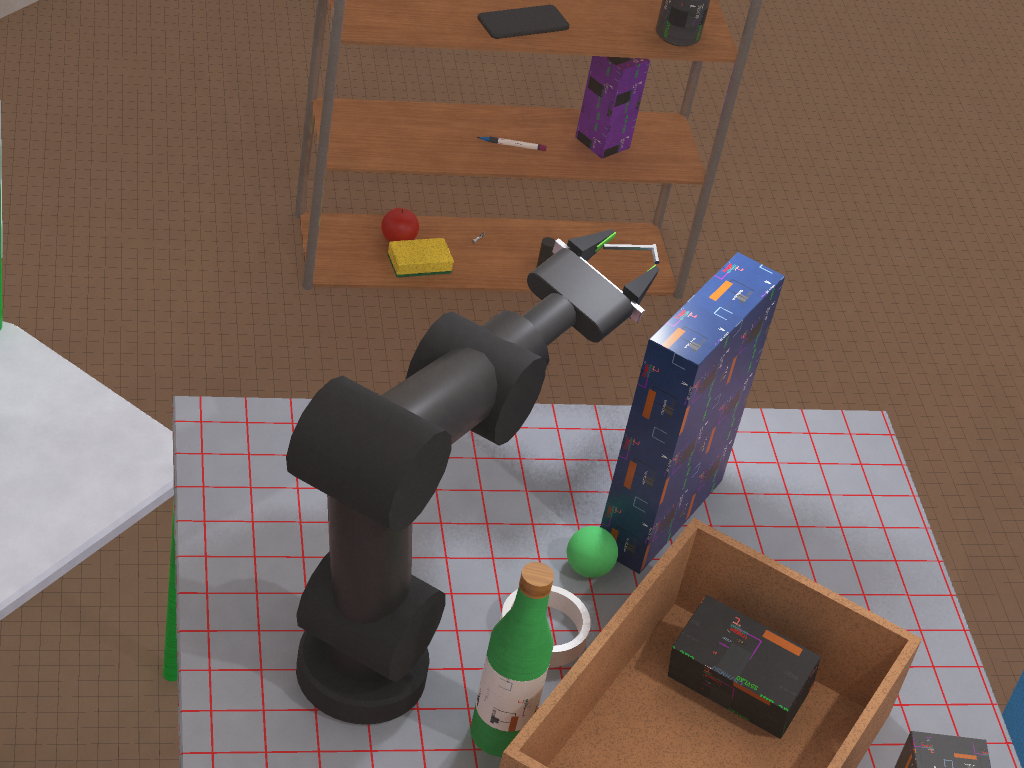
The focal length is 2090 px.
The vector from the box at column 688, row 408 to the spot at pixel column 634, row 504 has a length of 0.15 meters.
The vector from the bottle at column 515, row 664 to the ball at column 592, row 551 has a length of 0.28 meters.
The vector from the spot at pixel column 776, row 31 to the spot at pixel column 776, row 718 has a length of 3.01 meters.
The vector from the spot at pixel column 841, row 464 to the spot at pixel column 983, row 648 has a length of 1.18 meters.
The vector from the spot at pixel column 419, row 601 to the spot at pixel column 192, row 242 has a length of 2.09 meters.
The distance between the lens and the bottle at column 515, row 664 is 1.94 meters.
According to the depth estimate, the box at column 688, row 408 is 2.09 meters from the camera.
